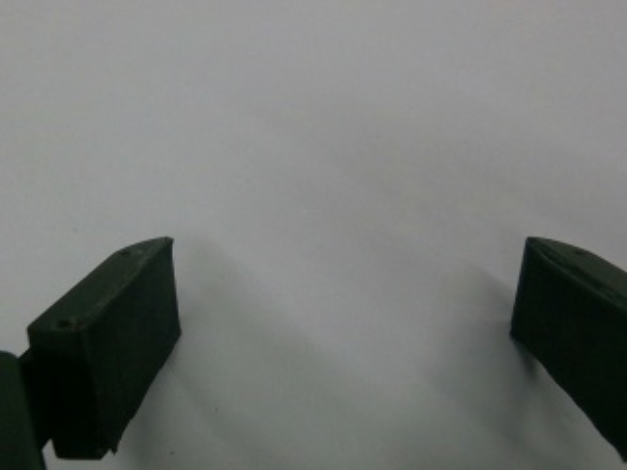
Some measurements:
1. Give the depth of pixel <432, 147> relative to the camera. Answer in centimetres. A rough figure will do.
~13 centimetres
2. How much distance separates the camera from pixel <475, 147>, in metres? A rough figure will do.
~0.13 metres
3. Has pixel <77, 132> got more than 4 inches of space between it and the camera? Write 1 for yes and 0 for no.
1
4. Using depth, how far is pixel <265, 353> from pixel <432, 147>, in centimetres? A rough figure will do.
~8 centimetres
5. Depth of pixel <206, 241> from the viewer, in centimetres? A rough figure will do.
~11 centimetres
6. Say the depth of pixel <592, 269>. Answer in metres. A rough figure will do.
~0.07 metres
